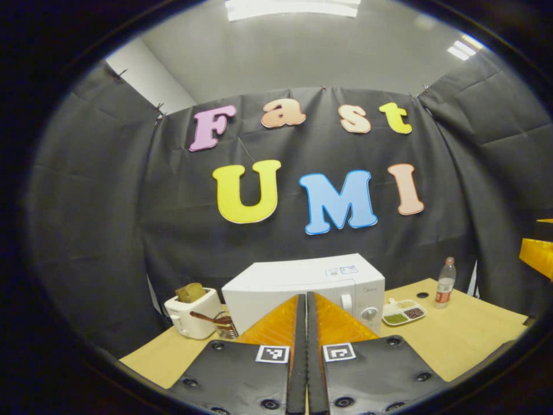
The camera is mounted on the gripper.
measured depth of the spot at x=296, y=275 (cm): 52.2
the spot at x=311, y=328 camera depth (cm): 7.9
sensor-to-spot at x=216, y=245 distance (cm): 87.0
